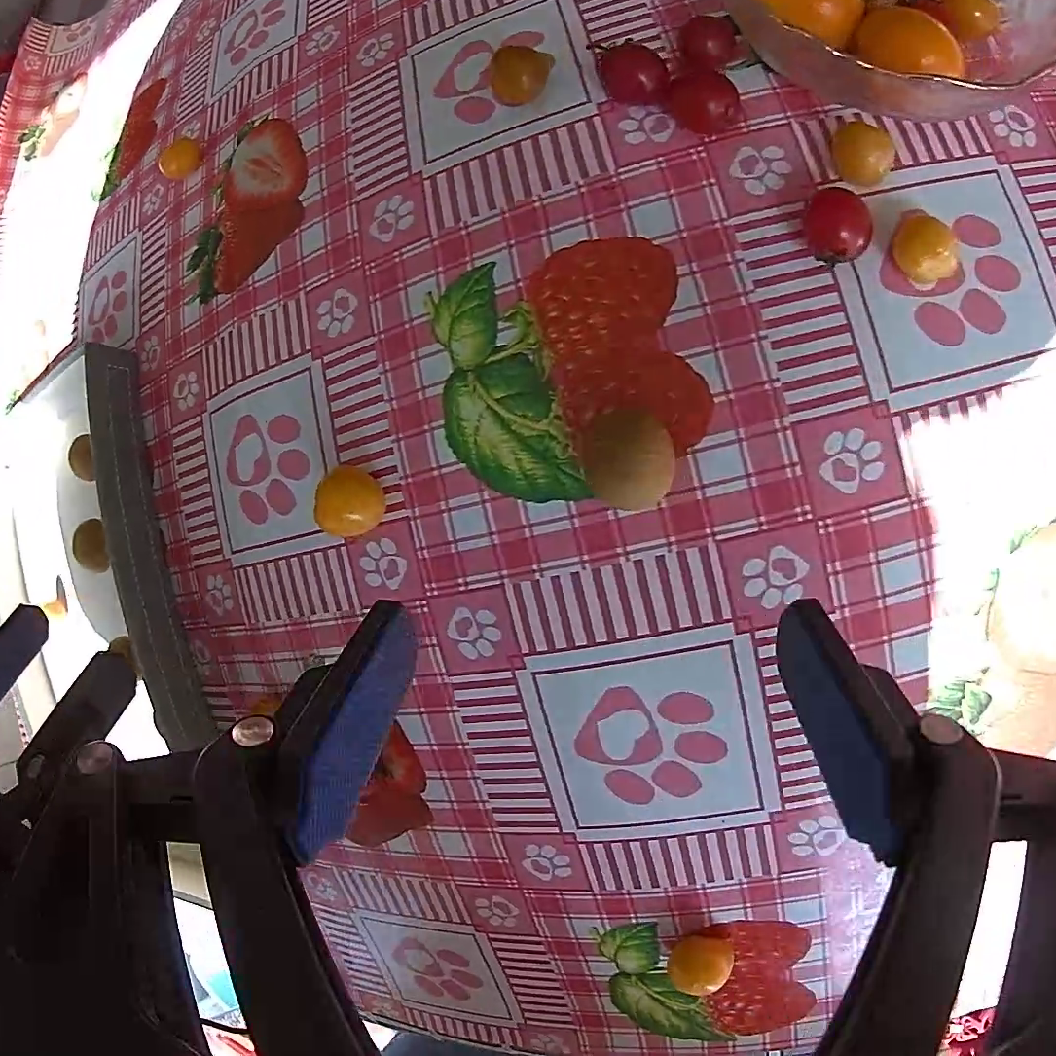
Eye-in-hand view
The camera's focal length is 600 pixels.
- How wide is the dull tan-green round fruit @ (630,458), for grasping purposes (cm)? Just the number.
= 2.4
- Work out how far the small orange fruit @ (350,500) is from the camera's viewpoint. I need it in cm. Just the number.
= 18.1
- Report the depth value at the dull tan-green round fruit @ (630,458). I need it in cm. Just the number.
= 15.5
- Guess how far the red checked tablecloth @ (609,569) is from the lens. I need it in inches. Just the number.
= 6.9
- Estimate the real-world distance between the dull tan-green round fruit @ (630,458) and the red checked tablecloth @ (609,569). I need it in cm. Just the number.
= 4.0
